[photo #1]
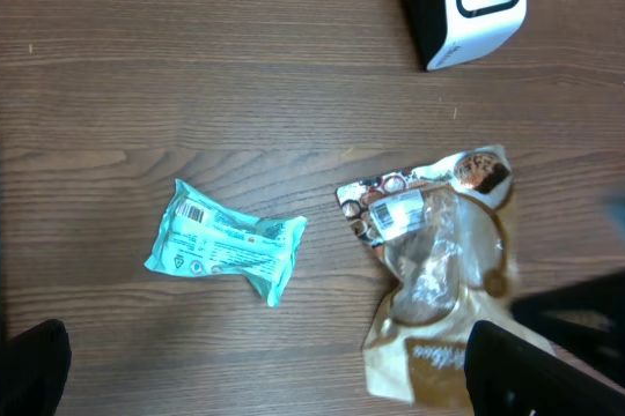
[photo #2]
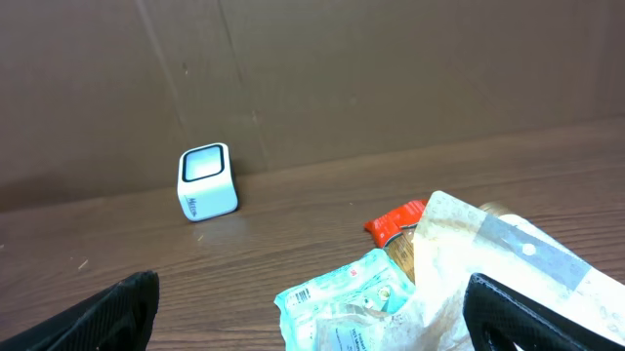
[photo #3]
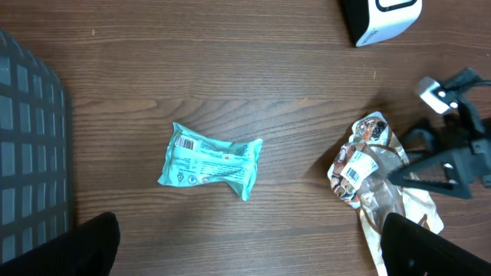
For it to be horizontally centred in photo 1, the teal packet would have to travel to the right.
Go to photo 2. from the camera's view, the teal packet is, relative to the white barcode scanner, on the right.
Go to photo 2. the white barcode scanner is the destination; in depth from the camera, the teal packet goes farther
